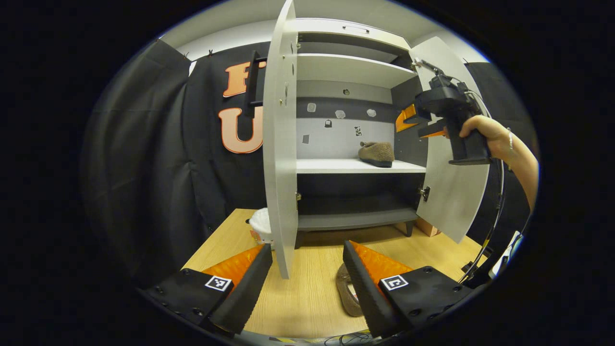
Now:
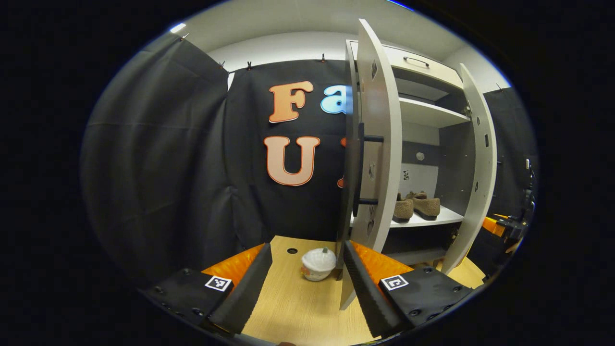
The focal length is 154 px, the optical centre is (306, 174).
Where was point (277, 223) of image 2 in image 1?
[237, 195]
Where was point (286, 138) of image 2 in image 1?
[238, 109]
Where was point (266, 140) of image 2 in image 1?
[220, 113]
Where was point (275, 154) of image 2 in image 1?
[229, 124]
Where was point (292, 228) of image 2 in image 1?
[252, 199]
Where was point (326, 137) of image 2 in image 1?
hidden
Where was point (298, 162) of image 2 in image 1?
[250, 130]
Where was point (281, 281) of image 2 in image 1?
[235, 248]
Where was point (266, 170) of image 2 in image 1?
[221, 141]
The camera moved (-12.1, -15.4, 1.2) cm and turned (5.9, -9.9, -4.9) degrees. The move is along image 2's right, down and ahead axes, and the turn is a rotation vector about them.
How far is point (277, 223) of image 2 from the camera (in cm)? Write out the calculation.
Same point in image 1: (237, 195)
Lens distortion: too large to triangulate
Estimated depth ~ 100.1 cm
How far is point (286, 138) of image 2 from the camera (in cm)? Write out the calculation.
Same point in image 1: (238, 109)
Lens distortion: too large to triangulate
Estimated depth ~ 92.5 cm
